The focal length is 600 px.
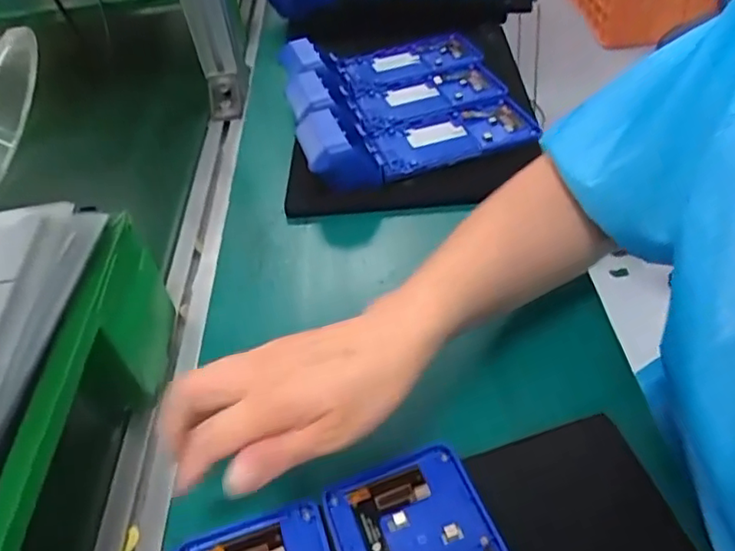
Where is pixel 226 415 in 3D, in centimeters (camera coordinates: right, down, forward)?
(-7.0, 6.9, 29.8)

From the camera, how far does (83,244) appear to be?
0.364 metres

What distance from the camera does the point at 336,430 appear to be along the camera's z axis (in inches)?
11.48

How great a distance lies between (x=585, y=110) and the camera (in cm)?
37.2

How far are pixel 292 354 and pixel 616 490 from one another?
198mm

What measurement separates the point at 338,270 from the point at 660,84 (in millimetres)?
300

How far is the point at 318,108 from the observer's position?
0.573 m

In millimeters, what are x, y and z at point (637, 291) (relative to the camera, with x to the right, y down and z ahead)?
(264, 15, 587)

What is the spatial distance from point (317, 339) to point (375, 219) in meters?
0.239

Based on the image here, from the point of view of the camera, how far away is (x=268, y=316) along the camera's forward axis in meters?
0.520

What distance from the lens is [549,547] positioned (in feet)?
1.085

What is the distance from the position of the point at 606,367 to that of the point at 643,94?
17.0cm

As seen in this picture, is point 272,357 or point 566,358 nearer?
point 272,357

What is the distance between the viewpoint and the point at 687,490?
329mm

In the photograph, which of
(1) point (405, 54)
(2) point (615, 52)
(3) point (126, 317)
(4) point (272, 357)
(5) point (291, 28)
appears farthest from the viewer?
(2) point (615, 52)

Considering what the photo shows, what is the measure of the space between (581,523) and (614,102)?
0.792 feet

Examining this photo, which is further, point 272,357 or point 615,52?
point 615,52

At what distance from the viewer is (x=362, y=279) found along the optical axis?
54.1 cm

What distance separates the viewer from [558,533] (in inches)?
13.12

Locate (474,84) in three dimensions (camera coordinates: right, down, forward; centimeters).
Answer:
(11.5, -20.6, 64.7)

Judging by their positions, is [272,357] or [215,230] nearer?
[272,357]

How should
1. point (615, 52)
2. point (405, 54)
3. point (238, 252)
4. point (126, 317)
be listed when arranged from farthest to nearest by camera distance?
point (615, 52)
point (405, 54)
point (238, 252)
point (126, 317)

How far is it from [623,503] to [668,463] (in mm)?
36
